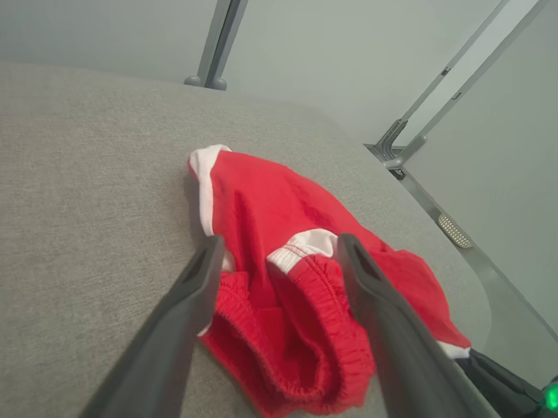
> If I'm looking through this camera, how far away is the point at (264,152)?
About 12.8 inches.
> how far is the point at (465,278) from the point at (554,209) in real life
Roughly 29.2 inches in a straight line.
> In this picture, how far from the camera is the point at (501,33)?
36.8 inches, roughly.
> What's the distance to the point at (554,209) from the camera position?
Roughly 32.7 inches.
